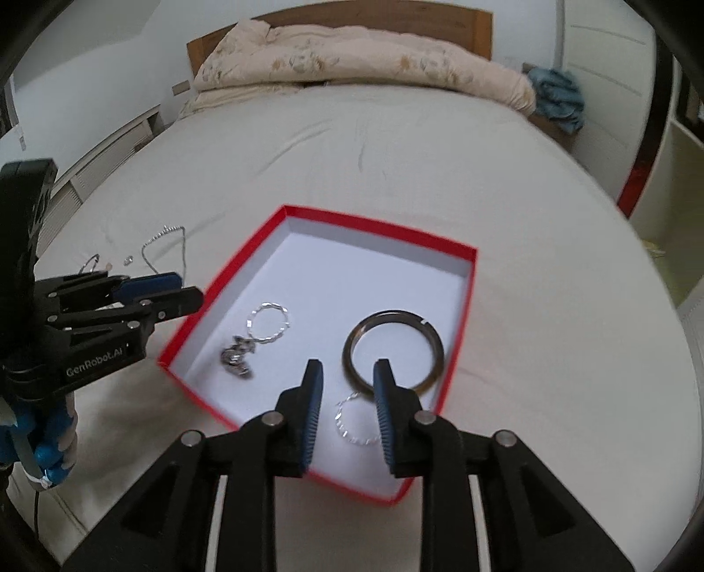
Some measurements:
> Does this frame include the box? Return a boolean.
true
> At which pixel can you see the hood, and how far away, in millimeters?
no hood in this image
